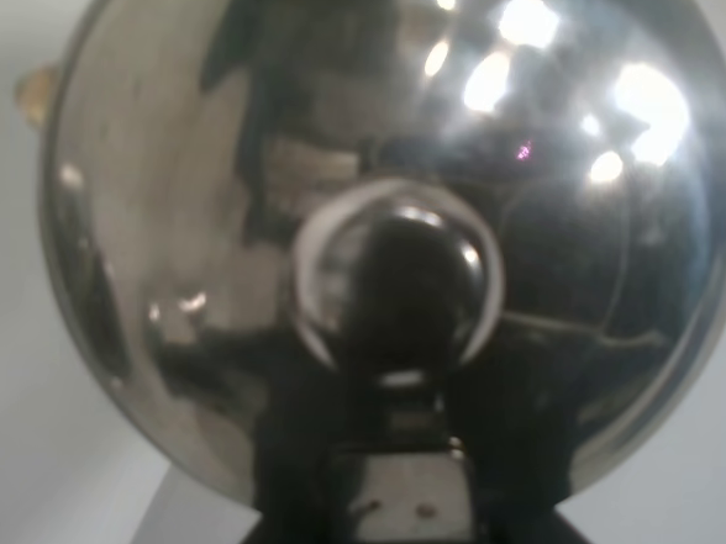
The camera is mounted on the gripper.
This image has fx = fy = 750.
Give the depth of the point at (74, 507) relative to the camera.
Estimated at 25.8 centimeters.
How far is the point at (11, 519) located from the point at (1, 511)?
Around 0.7 centimeters.
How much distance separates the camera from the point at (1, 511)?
I'd estimate 22.7 centimeters.
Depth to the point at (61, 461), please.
About 24.3 centimeters from the camera.
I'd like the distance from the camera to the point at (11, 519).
Roughly 23.3 centimeters from the viewpoint.
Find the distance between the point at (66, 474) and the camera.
The depth is 24.7 centimeters.
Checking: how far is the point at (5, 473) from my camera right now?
22.2 centimeters or so.
